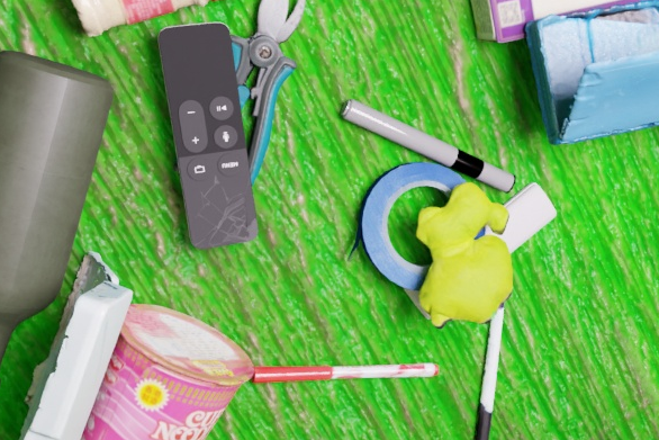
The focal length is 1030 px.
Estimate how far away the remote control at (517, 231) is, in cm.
78.3
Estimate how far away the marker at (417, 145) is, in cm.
74.8
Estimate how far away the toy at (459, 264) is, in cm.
73.4
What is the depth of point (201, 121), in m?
0.672
